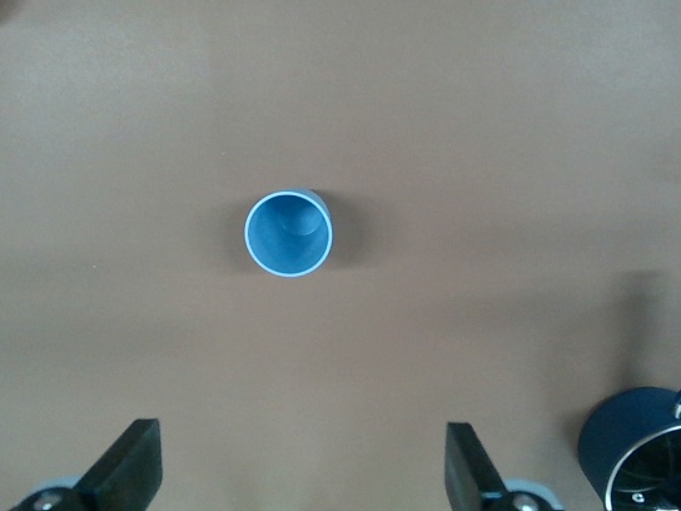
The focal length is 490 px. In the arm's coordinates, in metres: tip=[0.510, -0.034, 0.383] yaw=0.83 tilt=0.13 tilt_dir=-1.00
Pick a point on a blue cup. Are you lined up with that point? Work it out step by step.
Blue cup: at (288, 227)
Spot straight below the gripper: (338, 227)
Offset right in the image ≈ -0.054 m
Offset up in the image ≈ 0.002 m
Image right, in the arm's axes = (cos(yaw), sin(yaw)) = (cos(0.83), sin(0.83)) = (0.675, 0.738)
Image up, in the arm's axes = (-sin(yaw), cos(yaw)) = (-0.738, 0.675)
Move = offset right · image right + offset up · image up = -0.054 · (0.675, 0.738) + 0.002 · (-0.738, 0.675) = (-0.038, -0.039) m
Target = tip + move = (0.510, -0.034) + (-0.038, -0.039) = (0.472, -0.073) m
Distance to move = √((-0.038)² + (-0.039)²) = 0.054 m
Lined up (within 0.02 m)? 0.054 ≥ 0.02, so no
